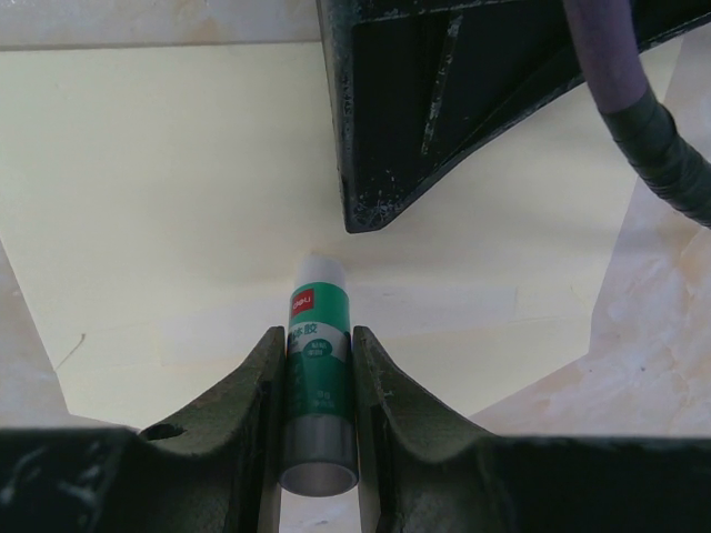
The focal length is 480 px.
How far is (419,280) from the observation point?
18.6cm

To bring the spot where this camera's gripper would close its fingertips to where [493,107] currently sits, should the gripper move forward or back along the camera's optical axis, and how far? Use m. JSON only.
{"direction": "back", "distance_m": 0.025}

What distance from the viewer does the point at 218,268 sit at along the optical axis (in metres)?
0.17

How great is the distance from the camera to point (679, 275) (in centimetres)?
21.3

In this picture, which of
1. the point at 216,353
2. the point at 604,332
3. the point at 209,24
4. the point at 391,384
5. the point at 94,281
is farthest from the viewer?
the point at 604,332

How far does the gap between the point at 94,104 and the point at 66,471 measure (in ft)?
0.43

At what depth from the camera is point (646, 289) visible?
0.21 metres

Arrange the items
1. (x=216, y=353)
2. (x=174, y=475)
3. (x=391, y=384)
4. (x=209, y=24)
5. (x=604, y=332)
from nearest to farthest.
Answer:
(x=174, y=475) < (x=391, y=384) < (x=209, y=24) < (x=216, y=353) < (x=604, y=332)

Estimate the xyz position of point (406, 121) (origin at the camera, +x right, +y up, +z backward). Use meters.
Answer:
(0.012, 0.036, -0.120)

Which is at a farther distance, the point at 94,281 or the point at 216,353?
the point at 216,353

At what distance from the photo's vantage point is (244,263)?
168 millimetres

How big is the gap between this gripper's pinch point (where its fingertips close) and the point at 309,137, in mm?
62

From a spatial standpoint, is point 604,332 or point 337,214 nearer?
point 337,214

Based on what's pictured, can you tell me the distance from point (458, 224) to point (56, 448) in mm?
158

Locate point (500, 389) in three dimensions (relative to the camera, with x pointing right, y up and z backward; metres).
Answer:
(0.068, -0.057, -0.227)

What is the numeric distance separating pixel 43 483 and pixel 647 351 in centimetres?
26.0

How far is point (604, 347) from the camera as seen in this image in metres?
0.23

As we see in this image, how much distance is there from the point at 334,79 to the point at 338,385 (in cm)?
7.4

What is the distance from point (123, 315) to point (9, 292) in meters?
0.04

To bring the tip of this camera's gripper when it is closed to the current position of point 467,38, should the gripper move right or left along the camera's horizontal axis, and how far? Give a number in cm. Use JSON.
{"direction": "right", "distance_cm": 3.4}

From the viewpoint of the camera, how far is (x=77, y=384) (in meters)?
0.18

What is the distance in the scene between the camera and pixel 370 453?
9.6 centimetres

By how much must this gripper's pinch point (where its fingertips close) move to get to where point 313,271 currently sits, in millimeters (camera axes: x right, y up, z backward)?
(-3, 20, -9)

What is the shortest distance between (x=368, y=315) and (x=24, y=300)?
122mm

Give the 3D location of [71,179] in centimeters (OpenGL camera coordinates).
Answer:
(-8.7, 2.7, -14.2)

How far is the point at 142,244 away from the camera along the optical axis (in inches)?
6.17

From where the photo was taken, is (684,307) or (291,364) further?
(684,307)
